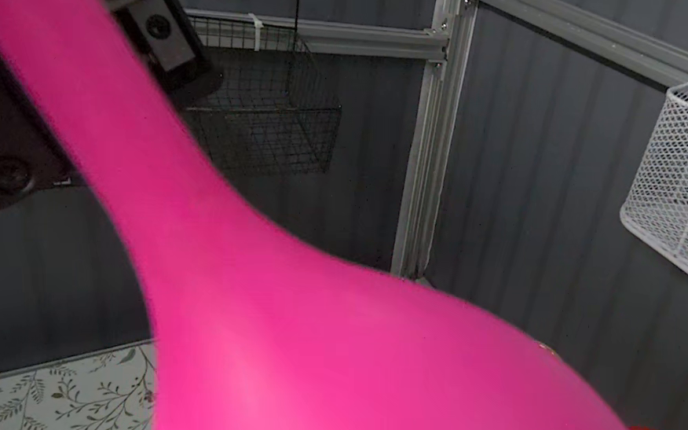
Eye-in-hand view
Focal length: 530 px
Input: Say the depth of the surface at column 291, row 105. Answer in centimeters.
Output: Approximately 72.9 cm.
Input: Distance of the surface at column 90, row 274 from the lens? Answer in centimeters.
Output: I'd estimate 75.3 cm.
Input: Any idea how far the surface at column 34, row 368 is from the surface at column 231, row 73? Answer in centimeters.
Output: ~39.2 cm
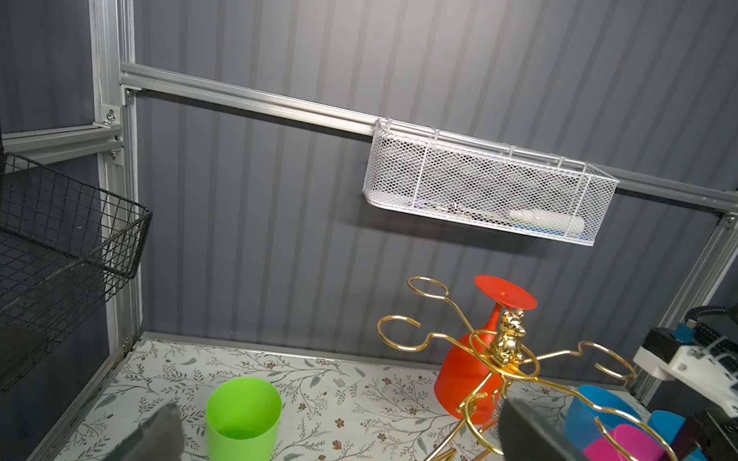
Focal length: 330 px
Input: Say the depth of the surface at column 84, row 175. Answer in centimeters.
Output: Approximately 47.6 cm.
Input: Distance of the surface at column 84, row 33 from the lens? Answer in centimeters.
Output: I'd estimate 43.9 cm.
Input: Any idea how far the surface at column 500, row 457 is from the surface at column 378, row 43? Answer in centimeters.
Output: ~68.7 cm
